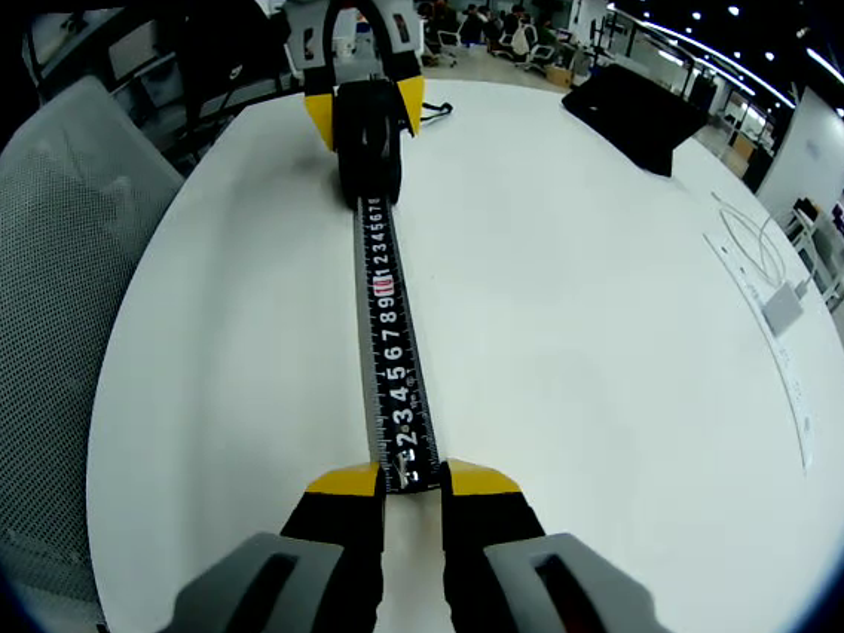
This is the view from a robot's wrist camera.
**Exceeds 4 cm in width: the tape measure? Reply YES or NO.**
NO.

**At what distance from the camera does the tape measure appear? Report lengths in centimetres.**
12.6

